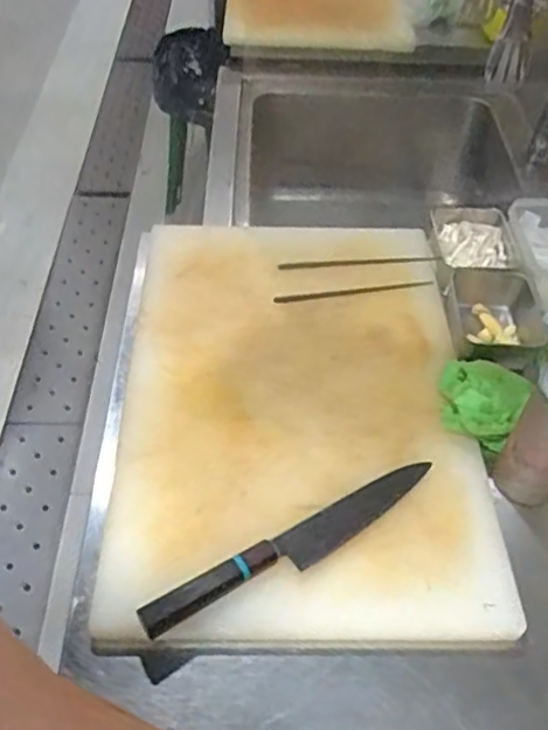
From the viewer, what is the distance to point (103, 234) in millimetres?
2206

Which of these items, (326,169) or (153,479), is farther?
(326,169)

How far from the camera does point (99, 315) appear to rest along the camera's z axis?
6.472ft

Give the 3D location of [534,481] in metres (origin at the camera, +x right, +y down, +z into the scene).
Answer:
(0.265, 0.119, 0.696)

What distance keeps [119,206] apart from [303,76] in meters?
1.08

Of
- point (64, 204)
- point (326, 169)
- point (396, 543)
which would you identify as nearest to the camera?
point (396, 543)

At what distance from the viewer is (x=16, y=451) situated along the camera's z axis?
170.8 centimetres

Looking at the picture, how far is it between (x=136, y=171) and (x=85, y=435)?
4.005 ft

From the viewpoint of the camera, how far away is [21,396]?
1.82 metres

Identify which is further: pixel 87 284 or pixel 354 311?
pixel 87 284

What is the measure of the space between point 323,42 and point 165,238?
0.75 metres

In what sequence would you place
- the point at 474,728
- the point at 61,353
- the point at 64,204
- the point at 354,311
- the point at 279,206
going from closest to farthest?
the point at 474,728
the point at 354,311
the point at 279,206
the point at 61,353
the point at 64,204

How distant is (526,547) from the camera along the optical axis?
700mm

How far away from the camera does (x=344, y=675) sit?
605mm

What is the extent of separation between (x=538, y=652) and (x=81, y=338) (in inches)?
60.92

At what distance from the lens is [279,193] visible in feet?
4.91

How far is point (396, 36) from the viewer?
1.49 meters

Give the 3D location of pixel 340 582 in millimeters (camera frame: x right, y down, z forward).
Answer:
(63, 205, 641)

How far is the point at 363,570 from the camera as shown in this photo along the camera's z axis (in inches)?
25.47

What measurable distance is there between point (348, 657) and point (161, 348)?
1.328 feet

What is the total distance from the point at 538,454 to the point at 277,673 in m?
0.33

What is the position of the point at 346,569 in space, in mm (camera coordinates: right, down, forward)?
(69, 194, 646)
